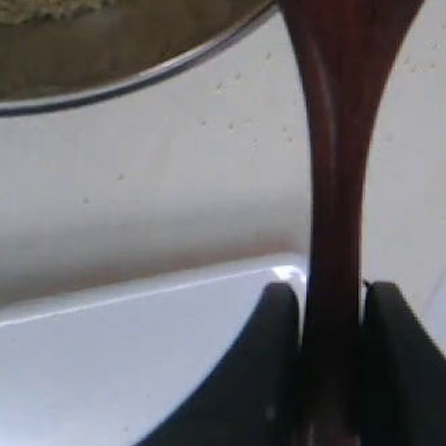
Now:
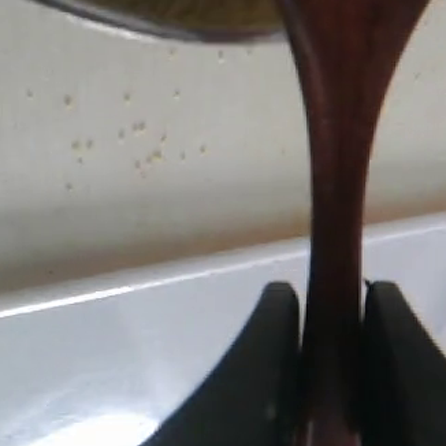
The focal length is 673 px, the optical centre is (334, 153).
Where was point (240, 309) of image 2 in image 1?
[39, 357]
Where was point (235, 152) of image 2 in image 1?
[30, 202]
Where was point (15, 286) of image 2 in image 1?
out of view
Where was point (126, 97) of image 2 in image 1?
out of view
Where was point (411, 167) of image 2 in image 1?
[225, 214]
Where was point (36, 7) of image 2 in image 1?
out of view
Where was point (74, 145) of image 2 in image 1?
out of view
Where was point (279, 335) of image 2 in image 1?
on the gripper
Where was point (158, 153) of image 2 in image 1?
out of view
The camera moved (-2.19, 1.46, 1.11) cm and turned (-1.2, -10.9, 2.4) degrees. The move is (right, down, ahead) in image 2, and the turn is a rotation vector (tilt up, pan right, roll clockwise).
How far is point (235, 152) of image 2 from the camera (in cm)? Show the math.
In image 1: (30, 202)
Lens distortion: small
Corrected for the turn = (30, 202) rotated by (1.2, 10.9, -2.4) degrees = (176, 194)
Disparity in x = 176 - 235 = -59 px
Pixels from centre = 176 - 334 = -158 px
Depth = (focal length * move right - pixels from centre * move ahead) / disparity = (673 * (-2.19) - (-158) * 1.11) / (-59) = (-1473.87 - (-175.38)) / (-59) = -1298.49 / (-59) = 22.0 cm
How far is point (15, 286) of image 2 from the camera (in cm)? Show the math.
In image 1: out of view, so can't triangulate
Depth ≈ 21.6 cm
